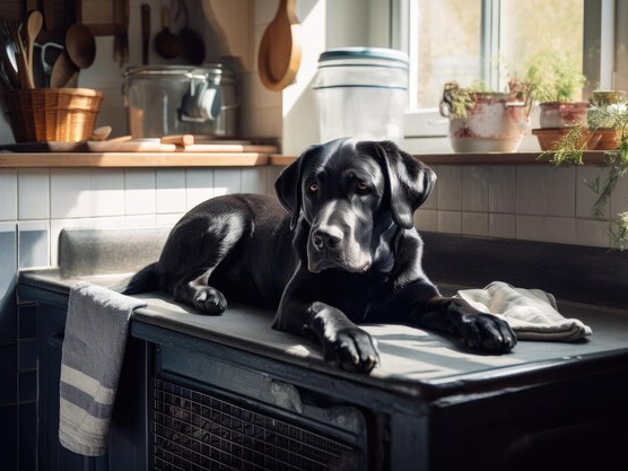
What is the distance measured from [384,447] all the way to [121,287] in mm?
1008

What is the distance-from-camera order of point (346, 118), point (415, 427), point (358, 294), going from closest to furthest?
point (415, 427) < point (358, 294) < point (346, 118)

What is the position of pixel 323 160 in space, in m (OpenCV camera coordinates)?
(0.02, -0.13, 1.69)

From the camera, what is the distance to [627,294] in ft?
6.00

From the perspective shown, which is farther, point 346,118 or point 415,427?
point 346,118

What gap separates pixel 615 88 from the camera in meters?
2.09

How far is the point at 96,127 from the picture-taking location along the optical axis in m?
2.77

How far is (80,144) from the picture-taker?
2.41 metres

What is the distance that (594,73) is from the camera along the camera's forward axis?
2.15 metres

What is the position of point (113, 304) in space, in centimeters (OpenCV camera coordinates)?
(-41, 14, 196)

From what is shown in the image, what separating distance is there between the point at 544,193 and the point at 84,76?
1397 mm

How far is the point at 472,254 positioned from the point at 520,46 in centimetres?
59

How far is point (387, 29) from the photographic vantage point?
8.94 feet

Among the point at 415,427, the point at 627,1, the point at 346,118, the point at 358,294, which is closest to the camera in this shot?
the point at 415,427

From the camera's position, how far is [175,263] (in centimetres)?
211

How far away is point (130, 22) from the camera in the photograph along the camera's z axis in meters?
2.78

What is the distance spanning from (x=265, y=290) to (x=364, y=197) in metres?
0.43

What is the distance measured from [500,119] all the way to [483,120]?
4cm

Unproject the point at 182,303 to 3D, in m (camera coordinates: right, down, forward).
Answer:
(-0.28, 0.14, 2.00)

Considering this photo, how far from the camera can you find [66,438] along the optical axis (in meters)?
2.01

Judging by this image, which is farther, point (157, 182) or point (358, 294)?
point (157, 182)

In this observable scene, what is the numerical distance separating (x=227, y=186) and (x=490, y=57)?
0.81 metres

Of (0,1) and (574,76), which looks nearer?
(574,76)
